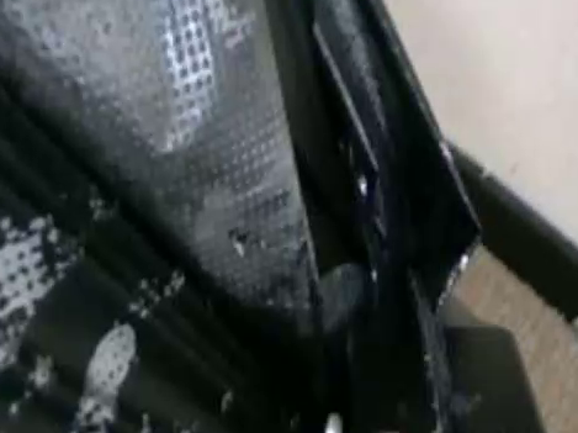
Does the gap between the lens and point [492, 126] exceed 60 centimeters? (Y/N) N
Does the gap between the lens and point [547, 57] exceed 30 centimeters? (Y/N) Y
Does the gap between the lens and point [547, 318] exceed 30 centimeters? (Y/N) Y
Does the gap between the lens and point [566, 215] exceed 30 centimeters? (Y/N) Y
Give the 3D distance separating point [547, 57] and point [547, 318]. The distance is about 16.6 centimeters.
